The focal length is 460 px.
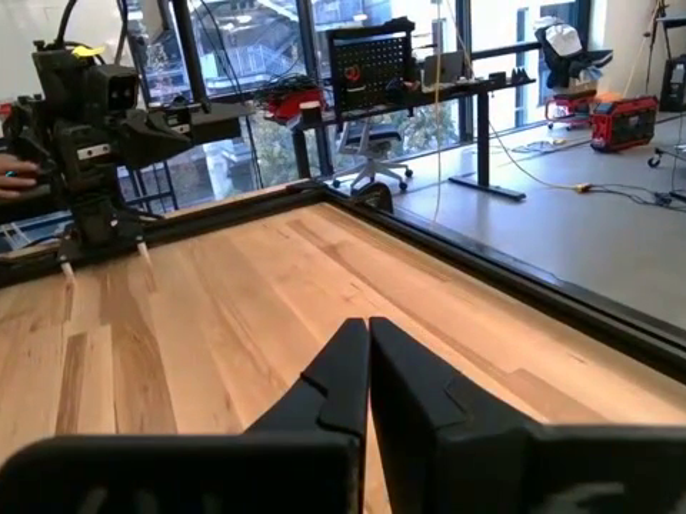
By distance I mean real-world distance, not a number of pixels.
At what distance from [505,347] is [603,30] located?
4820mm

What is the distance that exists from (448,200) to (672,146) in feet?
6.482

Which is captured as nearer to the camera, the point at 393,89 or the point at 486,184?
the point at 393,89

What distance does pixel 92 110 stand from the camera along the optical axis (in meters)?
0.543

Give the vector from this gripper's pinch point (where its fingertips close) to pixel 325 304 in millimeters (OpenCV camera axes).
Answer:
(-25, 31, 374)

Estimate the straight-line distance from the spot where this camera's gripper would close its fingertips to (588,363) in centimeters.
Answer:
30.8

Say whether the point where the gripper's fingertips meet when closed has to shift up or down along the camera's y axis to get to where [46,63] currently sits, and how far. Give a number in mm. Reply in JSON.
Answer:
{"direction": "up", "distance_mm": 242}

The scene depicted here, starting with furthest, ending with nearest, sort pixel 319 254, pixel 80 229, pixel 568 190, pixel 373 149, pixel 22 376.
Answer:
pixel 373 149
pixel 568 190
pixel 80 229
pixel 319 254
pixel 22 376

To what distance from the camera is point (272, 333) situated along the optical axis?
0.445 meters

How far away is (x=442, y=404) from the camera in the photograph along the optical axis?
6.6cm

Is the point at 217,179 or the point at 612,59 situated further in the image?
the point at 612,59

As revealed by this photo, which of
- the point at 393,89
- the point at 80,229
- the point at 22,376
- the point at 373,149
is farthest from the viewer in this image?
the point at 373,149

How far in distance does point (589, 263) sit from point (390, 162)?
7.030 feet

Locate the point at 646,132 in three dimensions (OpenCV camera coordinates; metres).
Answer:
(2.628, -1.085, 4.122)

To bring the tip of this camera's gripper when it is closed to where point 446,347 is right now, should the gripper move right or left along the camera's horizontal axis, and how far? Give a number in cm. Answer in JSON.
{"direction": "right", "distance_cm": 8.0}

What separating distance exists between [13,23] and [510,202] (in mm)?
3245

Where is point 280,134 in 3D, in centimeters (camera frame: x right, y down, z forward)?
(-45.8, -89.3, 338.5)

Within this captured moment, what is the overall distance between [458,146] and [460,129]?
158 millimetres

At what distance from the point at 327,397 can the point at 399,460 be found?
2.1 centimetres

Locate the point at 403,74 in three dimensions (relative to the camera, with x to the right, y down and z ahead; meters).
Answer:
(0.322, -0.976, 2.504)

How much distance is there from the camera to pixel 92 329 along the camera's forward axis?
1.617ft

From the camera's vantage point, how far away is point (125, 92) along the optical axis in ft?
1.743

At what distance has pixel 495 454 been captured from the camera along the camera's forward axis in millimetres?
45

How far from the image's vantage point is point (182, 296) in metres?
0.541

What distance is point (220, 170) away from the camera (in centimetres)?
343.3

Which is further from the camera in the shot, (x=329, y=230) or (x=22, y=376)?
(x=329, y=230)

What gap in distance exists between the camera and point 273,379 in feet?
1.247
